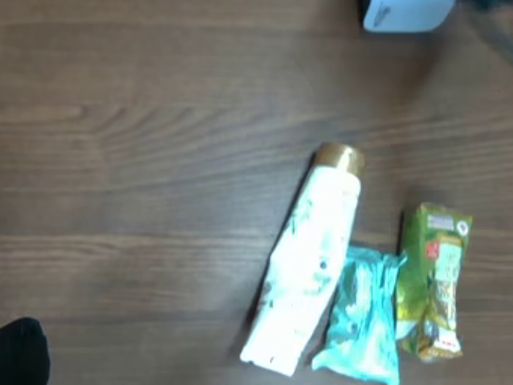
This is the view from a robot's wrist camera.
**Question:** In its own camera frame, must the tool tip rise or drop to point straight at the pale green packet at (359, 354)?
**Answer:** Down.

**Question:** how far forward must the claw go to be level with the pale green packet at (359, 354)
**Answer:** 0.242 metres.

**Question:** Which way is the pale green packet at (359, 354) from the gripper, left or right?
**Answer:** Right.

